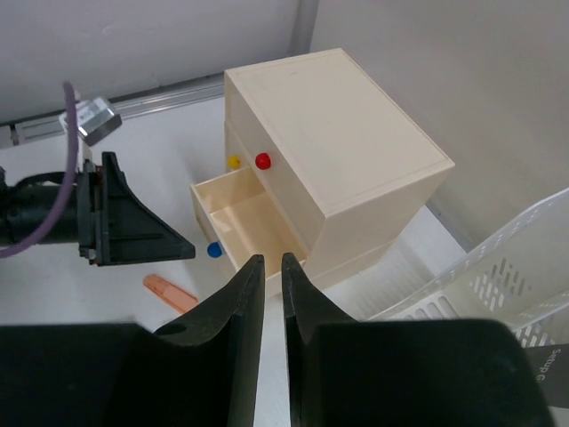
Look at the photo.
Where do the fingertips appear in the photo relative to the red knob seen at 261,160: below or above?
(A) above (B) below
B
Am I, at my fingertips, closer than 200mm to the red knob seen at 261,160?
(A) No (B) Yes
A
